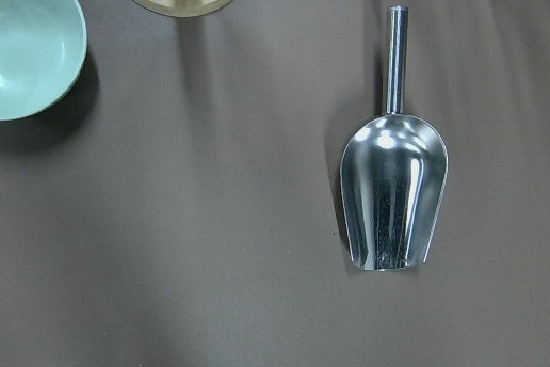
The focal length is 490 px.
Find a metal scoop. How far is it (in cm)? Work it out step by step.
Position in the image: (394, 162)
Edge pixels: (357, 132), (446, 150)
Span in pixels = √((446 − 357)² + (150 − 132)²) = 91 px
Physical span ≈ 8.0 cm
Distance = focal length × physical span / span in pixels = 490 × 8.0 / 91 = 43.1 cm
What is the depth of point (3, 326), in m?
0.43
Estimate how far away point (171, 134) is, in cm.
45.7
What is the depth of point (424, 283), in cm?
46.6
